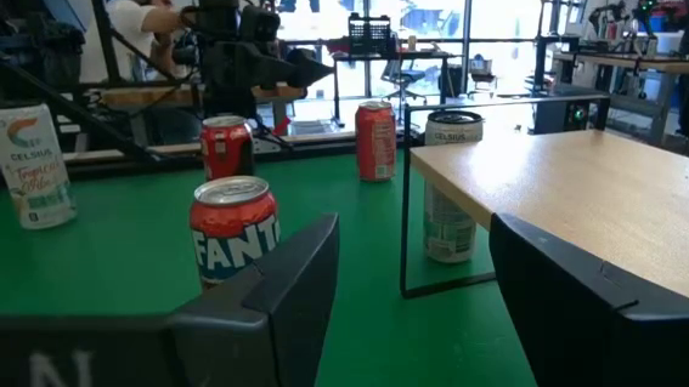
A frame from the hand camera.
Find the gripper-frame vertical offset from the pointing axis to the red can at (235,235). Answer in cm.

Down: 9.6 cm.

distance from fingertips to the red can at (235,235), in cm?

About 22.8 cm.

